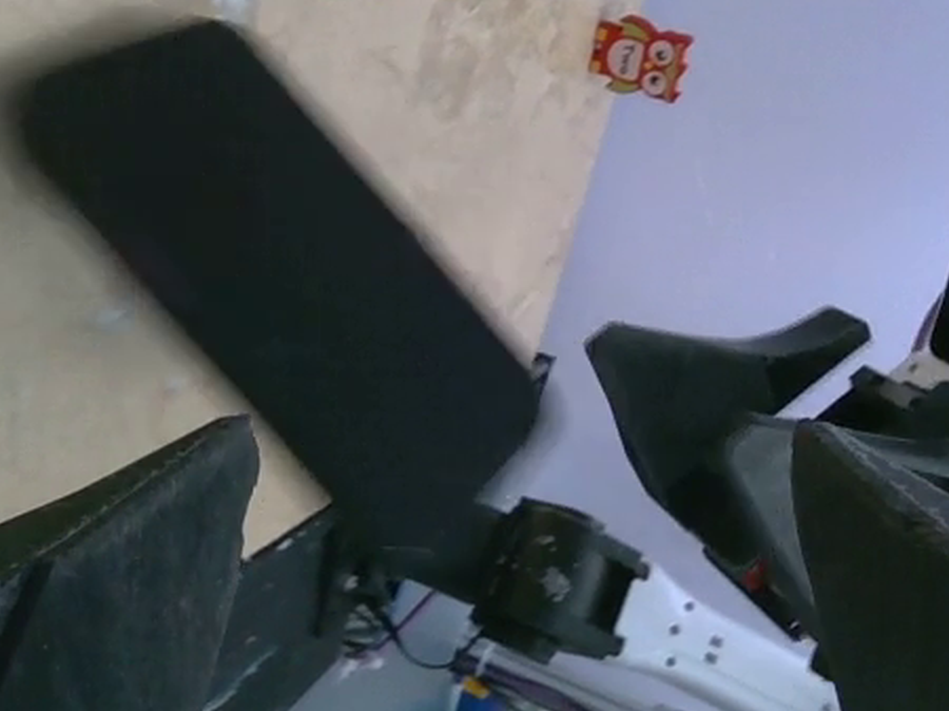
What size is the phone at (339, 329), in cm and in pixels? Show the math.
Actual size ≈ 15.0 cm
Edge pixels: (96, 51), (481, 491)
Size in the image = √((481 - 96)² + (491 - 51)²) = 585 px
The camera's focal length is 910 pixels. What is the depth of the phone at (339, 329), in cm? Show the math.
Depth = focal length × actual size / size in the image = 910 × 15.0 / 585 = 23.3 cm
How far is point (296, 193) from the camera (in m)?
0.242
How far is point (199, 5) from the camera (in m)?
0.265
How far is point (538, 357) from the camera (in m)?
0.854
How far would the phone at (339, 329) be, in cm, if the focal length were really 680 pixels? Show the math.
Depth = focal length × actual size / size in the image = 680 × 15.0 / 585 = 17.4 cm
